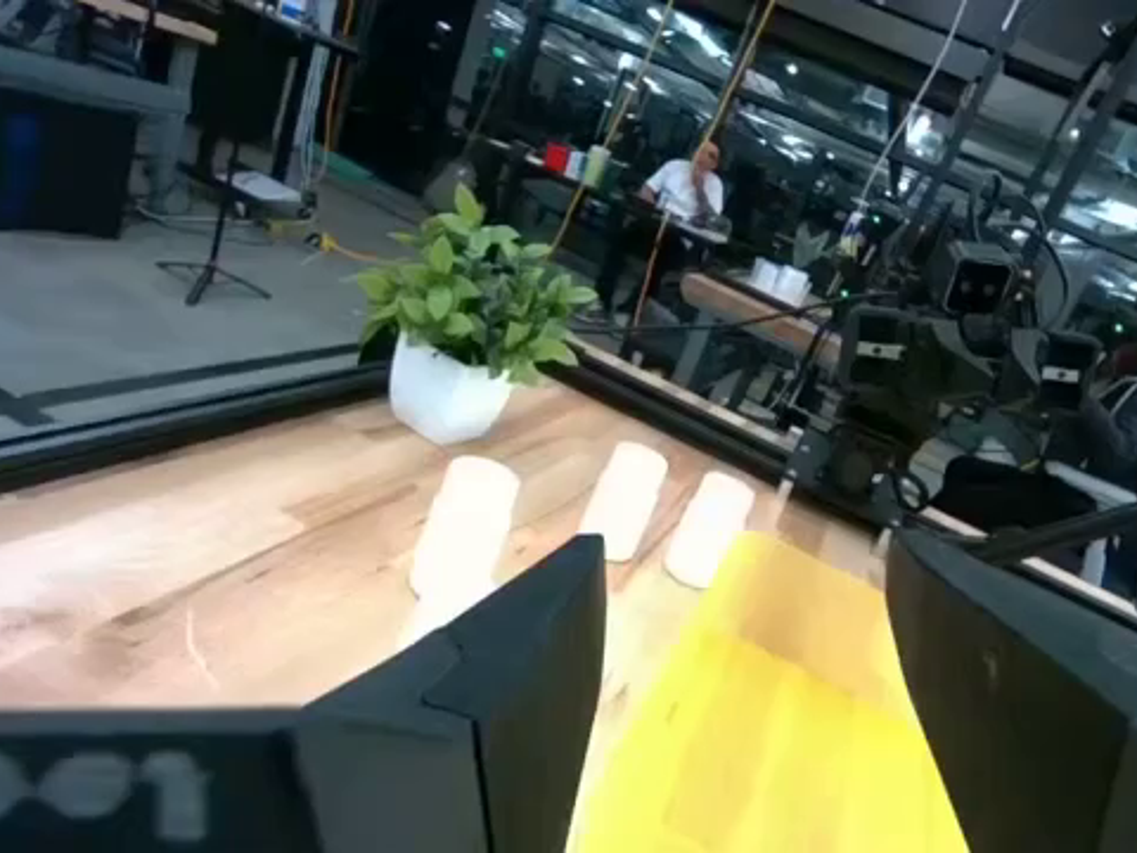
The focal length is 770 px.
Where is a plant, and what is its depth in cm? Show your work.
Position in the image: (477, 299)
Edge pixels: (457, 358), (494, 226)
Span in the image = √((494 - 457)² + (358 - 226)²) = 137 px
Real span ≈ 9.4 cm
Distance = focal length · real span / span in the image = 770 · 9.4 / 137 = 52.8 cm
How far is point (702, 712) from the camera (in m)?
0.393
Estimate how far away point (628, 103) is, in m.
3.640
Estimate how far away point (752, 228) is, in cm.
359.2
